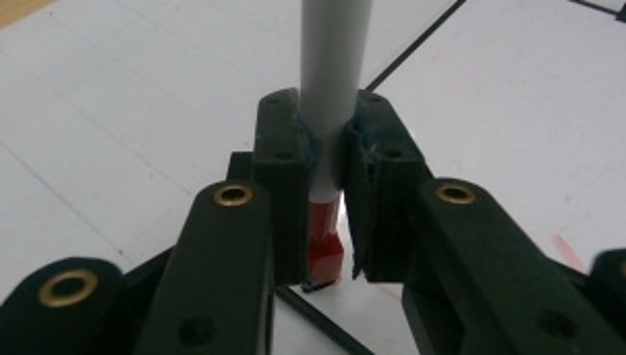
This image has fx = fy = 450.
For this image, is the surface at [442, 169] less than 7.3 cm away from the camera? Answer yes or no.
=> no
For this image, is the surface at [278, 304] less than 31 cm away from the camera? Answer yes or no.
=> yes
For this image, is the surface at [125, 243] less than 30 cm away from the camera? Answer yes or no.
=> yes
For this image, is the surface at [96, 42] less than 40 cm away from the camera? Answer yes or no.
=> yes
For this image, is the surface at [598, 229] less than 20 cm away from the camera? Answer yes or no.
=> yes
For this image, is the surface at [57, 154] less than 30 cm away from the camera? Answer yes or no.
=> yes
